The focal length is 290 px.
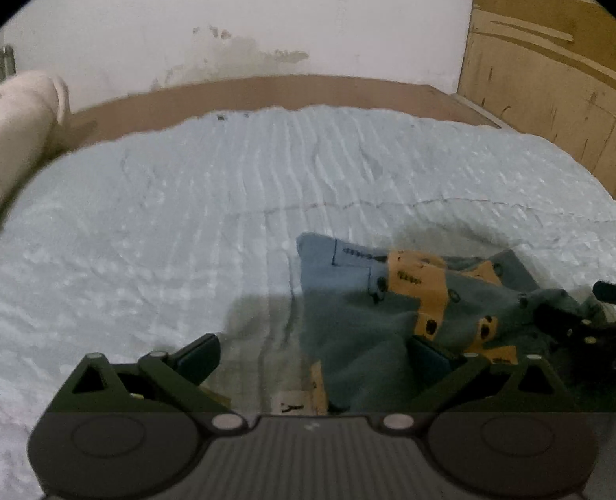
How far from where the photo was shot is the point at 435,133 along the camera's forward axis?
412 millimetres

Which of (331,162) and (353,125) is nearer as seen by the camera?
(331,162)

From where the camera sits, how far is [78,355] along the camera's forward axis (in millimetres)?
141

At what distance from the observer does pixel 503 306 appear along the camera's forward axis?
0.141 meters

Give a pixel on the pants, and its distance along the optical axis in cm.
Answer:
(393, 309), 14.4 cm

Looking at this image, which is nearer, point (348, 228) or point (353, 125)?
point (348, 228)

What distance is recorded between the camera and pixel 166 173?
0.320 metres

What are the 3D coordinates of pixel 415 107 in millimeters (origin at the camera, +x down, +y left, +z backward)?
(-442, -324, -775)

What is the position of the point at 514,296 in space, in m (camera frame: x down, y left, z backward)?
(0.027, -0.127, -0.145)

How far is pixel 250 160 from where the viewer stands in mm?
336

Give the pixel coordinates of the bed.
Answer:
[192, 214]

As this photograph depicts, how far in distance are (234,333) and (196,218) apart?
135mm

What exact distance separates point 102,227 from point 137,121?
1.993 ft

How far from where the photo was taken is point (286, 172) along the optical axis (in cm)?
31.3

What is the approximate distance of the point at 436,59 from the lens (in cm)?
103.5

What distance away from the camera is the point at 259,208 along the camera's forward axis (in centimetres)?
26.5

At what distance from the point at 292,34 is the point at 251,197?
1071 millimetres

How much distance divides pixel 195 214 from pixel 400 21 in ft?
4.139

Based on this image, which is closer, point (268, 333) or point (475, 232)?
point (268, 333)
